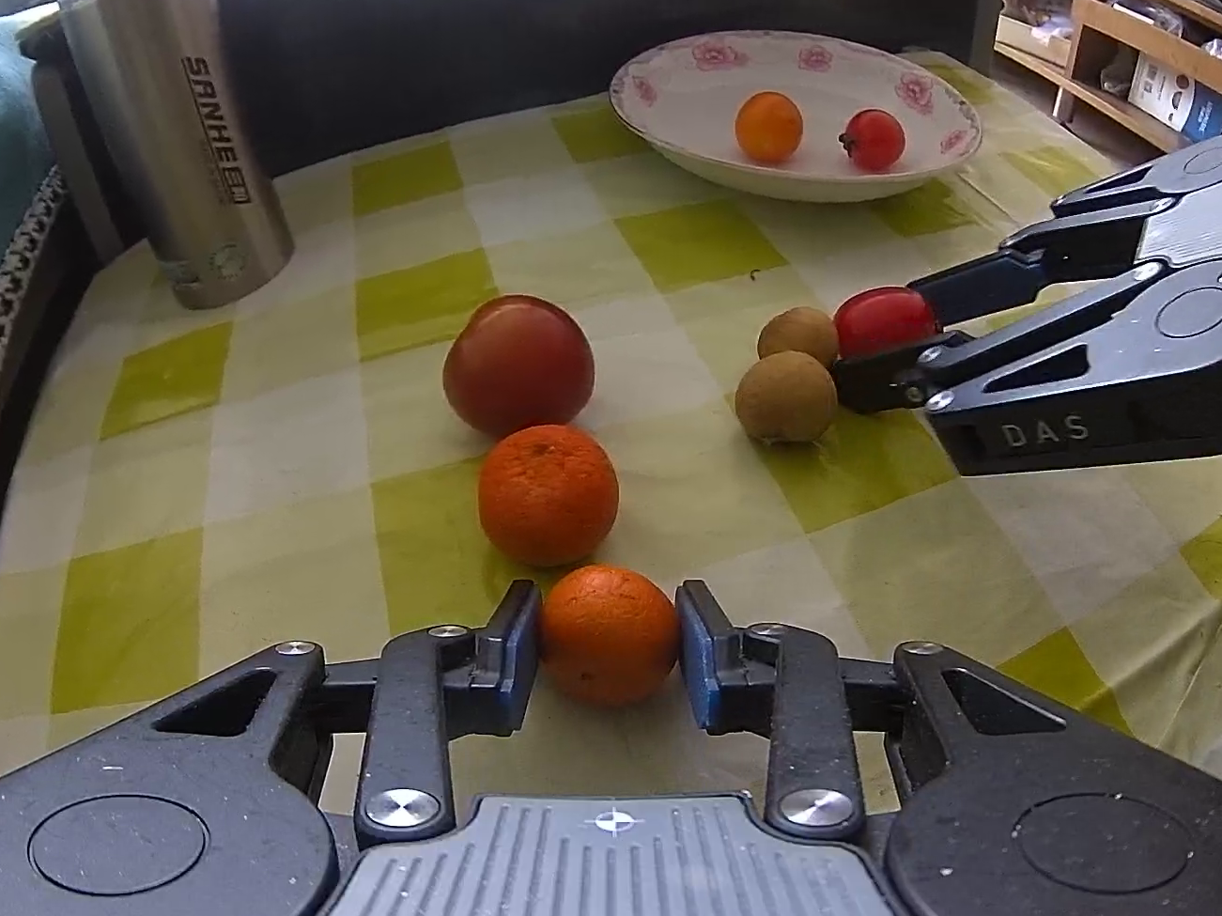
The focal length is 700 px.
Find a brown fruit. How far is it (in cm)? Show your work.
Pixel: (784, 399)
Edge pixels: (734, 396), (836, 396)
Span in pixels = 836 - 734 = 102 px
True span: about 3.0 cm
Distance = focal length * true span / span in pixels = 700 * 3.0 / 102 = 20.6 cm
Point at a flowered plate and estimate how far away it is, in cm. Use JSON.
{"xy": [680, 94], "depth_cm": 34.6}
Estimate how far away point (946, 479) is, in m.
0.20
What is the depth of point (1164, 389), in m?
0.09
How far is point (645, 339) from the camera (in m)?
0.24
